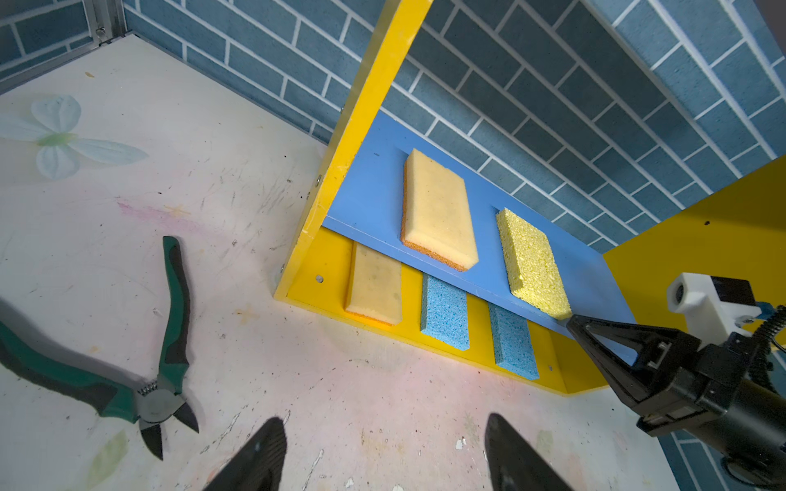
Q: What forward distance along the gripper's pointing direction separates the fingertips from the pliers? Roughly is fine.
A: 8 centimeters
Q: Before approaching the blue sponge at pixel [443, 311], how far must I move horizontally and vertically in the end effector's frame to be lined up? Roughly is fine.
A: right by 9 centimeters, then down by 14 centimeters
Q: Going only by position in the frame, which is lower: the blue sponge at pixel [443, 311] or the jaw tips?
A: the jaw tips
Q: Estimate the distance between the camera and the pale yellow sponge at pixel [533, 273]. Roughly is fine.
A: 30 centimeters
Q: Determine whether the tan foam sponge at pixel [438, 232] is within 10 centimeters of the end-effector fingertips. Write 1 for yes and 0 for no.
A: 0
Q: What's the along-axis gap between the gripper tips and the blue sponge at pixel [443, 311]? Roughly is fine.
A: 27 centimeters
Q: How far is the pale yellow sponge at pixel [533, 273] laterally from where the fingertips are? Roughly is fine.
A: right by 17 centimeters
